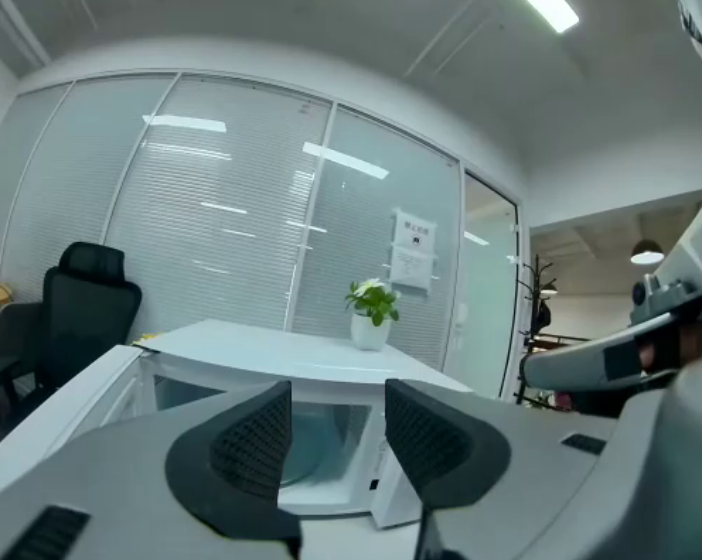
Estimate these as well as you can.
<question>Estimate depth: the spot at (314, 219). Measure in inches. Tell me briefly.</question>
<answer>Looking through the camera, the spot at (314, 219) is about 45.6 in away.</answer>
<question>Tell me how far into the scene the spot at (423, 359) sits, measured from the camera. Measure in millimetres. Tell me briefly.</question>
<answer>From the lens, the spot at (423, 359) is about 1386 mm away.</answer>
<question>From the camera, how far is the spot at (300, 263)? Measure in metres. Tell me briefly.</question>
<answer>Seen from the camera, the spot at (300, 263) lies at a depth of 1.116 m.</answer>
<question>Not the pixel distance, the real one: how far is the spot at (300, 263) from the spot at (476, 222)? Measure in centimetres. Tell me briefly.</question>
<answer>The Euclidean distance from the spot at (300, 263) to the spot at (476, 222) measures 150.9 cm.</answer>
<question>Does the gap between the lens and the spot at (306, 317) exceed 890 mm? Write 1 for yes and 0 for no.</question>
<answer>1</answer>
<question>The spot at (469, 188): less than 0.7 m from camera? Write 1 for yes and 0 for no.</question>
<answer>0</answer>
